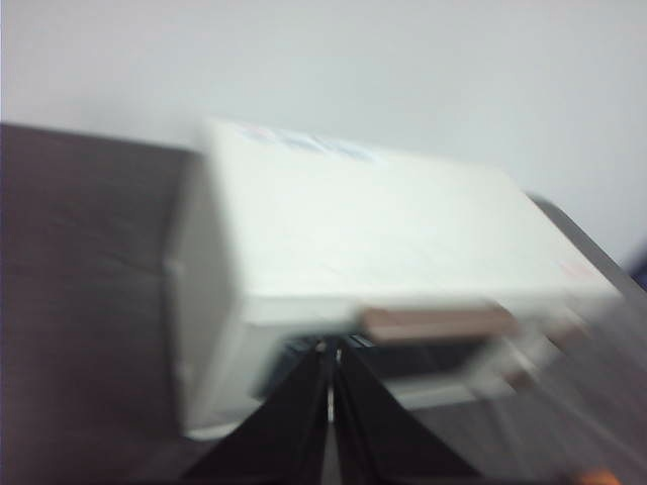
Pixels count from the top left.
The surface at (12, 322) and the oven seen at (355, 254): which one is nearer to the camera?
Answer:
oven seen at (355, 254)
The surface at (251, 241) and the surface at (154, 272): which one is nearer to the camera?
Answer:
surface at (251, 241)
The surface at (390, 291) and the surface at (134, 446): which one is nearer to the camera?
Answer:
surface at (390, 291)
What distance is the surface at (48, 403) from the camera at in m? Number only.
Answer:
0.38
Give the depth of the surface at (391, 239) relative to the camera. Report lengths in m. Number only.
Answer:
0.36
